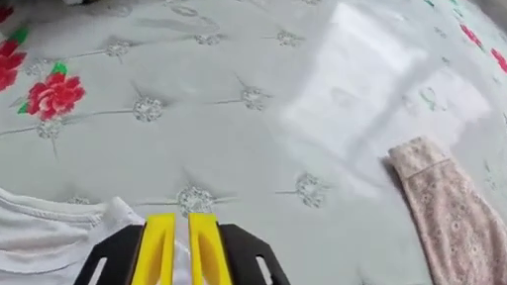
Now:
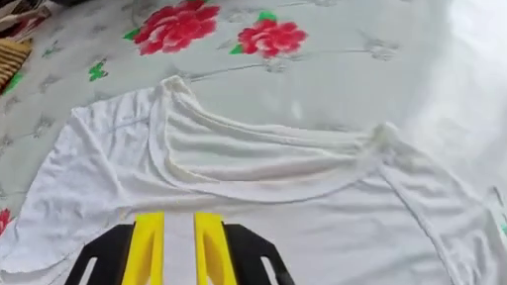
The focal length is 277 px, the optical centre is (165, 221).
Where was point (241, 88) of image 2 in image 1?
[16, 154]
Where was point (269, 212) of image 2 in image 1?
[19, 281]
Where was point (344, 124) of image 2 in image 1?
[86, 194]
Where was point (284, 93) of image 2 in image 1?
[47, 161]
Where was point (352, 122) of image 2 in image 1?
[94, 192]
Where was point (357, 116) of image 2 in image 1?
[101, 186]
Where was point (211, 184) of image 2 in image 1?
out of view
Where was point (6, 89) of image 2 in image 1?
out of view
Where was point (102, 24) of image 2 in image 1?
out of view
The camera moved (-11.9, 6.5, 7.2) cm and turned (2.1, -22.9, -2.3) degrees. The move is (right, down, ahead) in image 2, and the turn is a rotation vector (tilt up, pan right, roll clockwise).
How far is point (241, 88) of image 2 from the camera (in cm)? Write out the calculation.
Same point in image 1: (16, 154)
Lens distortion: too large to triangulate
Depth by eye ≈ 25.7 cm
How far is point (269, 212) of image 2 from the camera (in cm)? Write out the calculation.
Same point in image 1: (19, 281)
Lens distortion: too large to triangulate
Depth by eye ≈ 20.3 cm
